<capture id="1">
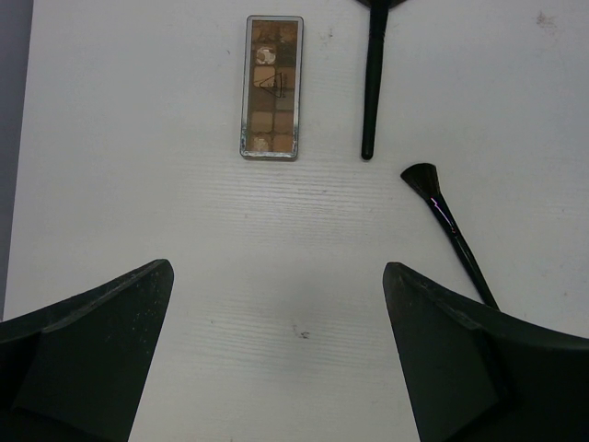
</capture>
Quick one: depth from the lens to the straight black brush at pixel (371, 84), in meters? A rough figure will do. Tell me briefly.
Close to 0.32 m.
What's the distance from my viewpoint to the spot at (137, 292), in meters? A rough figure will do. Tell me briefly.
Looks like 0.12 m.
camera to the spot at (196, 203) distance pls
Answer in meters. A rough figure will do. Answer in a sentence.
The camera is 0.33 m from the spot at (196, 203).
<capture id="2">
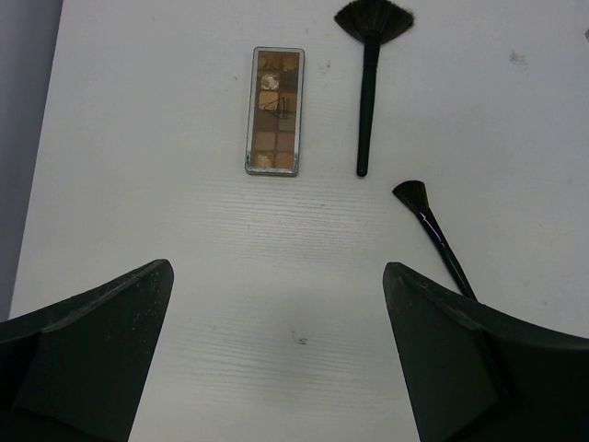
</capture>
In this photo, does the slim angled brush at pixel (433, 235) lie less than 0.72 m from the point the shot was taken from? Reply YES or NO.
YES.
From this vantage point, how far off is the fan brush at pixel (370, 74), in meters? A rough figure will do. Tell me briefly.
0.35 m.
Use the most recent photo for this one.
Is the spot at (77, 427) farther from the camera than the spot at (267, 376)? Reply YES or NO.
NO.
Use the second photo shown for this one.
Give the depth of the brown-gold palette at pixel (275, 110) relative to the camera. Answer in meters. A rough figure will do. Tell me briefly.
Close to 0.35 m.
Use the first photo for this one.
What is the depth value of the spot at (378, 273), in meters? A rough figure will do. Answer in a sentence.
It's roughly 0.32 m from the lens.
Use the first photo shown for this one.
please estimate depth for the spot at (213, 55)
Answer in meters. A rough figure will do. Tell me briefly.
0.33 m from the camera.
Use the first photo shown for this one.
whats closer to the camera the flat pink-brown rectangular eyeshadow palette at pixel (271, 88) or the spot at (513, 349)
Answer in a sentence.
The spot at (513, 349) is closer.
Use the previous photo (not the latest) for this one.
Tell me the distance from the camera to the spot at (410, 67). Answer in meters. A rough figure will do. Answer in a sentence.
It's 0.32 m away.
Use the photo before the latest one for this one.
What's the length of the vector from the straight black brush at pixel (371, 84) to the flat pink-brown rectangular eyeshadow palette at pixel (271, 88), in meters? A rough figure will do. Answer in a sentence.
My estimate is 0.09 m.
